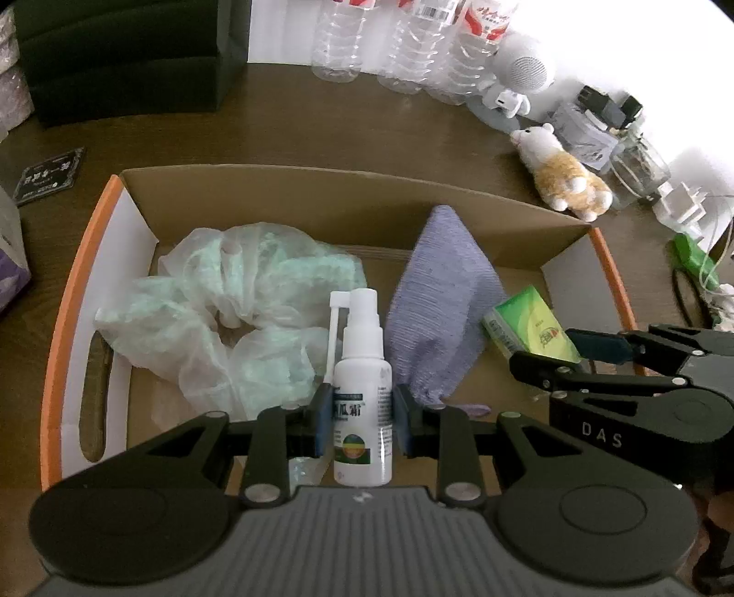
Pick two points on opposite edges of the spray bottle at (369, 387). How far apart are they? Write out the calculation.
Actual span ≈ 2.5 cm
Edge pixels: (334, 387), (391, 387)
Span in pixels = 391 - 334 = 57 px
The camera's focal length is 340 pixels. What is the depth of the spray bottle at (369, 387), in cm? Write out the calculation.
Distance = focal length × actual span / span in pixels = 340 × 2.5 / 57 = 14.9 cm
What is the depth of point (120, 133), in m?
0.246
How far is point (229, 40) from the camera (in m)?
0.237
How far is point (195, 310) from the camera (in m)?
0.152
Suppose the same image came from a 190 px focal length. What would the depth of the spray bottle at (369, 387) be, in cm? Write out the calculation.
Distance = focal length × actual span / span in pixels = 190 × 2.5 / 57 = 8.3 cm
